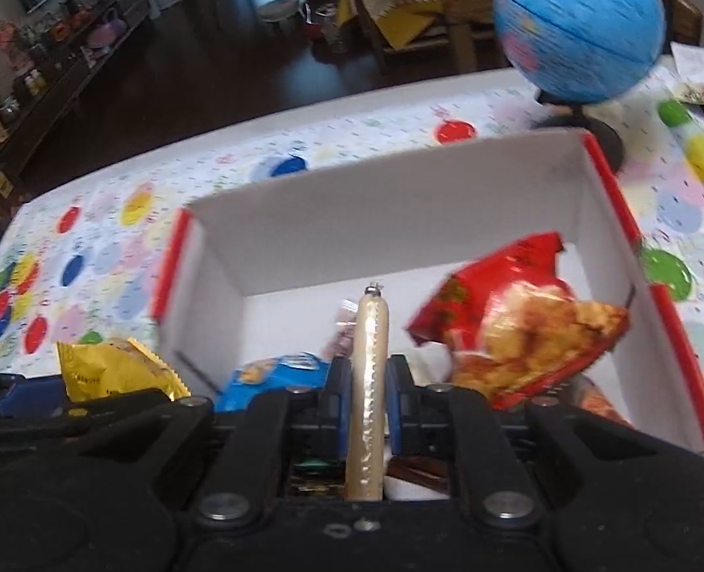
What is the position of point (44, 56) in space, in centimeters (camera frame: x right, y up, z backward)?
(-206.4, 147.2, -245.3)

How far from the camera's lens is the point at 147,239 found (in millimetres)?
485

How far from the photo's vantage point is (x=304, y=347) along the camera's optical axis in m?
0.356

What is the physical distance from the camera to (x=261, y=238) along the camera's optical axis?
34.5 centimetres

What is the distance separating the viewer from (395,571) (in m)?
0.048

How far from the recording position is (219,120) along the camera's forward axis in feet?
6.897

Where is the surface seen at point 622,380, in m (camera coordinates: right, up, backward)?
(0.170, -0.062, -0.267)

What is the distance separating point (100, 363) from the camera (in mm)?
170

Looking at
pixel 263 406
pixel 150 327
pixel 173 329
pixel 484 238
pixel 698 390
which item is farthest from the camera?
pixel 150 327

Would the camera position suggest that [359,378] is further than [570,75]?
No

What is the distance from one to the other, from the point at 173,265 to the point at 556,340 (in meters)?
0.228

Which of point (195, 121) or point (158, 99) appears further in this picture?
point (158, 99)

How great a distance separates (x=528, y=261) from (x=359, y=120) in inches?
13.69

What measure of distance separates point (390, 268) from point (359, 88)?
178.3cm

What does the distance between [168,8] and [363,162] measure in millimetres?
4708

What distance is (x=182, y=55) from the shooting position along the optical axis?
9.258 feet

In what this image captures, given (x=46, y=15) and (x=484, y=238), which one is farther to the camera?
(x=46, y=15)

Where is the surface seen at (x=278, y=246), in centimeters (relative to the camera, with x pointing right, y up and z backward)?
(-5.4, 2.9, -35.2)

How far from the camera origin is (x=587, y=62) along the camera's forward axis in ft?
0.897

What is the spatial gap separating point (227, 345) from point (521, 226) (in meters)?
0.234

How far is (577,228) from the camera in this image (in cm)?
33.2

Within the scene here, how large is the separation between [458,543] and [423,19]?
6.769ft

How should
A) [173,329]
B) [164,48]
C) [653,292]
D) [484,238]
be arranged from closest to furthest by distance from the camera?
[653,292]
[173,329]
[484,238]
[164,48]
